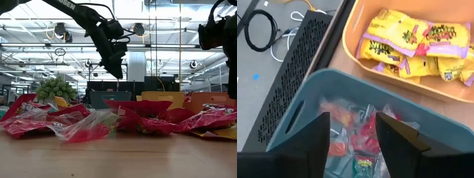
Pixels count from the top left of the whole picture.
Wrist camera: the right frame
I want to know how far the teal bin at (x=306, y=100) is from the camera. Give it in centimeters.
19.9 centimeters

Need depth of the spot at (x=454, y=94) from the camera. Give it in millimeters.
248 millimeters

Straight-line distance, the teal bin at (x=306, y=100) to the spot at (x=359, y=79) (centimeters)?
7.3 centimeters

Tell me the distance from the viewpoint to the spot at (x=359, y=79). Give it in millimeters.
180 millimeters

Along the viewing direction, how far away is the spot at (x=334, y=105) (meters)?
0.238 meters

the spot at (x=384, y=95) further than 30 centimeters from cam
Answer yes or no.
no

